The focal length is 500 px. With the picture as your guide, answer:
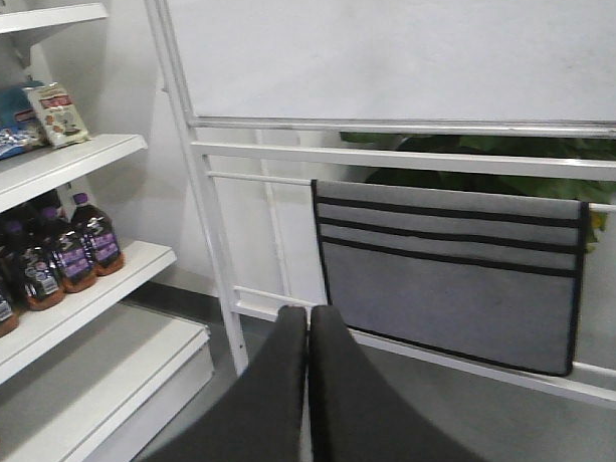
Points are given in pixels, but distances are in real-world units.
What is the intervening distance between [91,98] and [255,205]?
0.60 metres

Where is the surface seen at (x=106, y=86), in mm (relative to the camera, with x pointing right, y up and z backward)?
(-574, 411, -1408)

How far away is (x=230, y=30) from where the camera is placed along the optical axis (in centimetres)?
74.6

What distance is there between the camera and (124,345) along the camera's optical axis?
4.455 ft

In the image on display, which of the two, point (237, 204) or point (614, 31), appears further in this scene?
point (237, 204)

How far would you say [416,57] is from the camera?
639 mm

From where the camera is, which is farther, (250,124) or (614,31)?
(250,124)

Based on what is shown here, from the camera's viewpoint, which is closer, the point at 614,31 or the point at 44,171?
the point at 614,31

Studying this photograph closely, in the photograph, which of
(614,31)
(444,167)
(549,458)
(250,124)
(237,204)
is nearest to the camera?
(614,31)

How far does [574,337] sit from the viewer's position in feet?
2.33

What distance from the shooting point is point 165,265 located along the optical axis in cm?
126.3

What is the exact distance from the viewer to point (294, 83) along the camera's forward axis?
0.74 metres

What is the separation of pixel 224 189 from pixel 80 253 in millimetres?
417

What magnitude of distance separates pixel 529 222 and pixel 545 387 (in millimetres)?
276

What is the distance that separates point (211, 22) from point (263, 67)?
10.7 cm

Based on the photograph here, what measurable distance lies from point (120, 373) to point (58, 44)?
92.9 cm

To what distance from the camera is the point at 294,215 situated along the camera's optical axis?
4.279ft

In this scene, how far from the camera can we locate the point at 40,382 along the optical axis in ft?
4.15

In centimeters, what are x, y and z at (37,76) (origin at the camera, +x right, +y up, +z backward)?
(-72.0, 41.2, -131.9)

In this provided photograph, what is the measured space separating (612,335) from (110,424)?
133.9 cm

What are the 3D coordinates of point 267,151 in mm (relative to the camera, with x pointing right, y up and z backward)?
(-67, 132, -819)

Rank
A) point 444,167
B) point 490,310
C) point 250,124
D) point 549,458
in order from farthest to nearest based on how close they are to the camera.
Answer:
point 549,458
point 250,124
point 490,310
point 444,167

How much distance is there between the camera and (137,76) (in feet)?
4.39
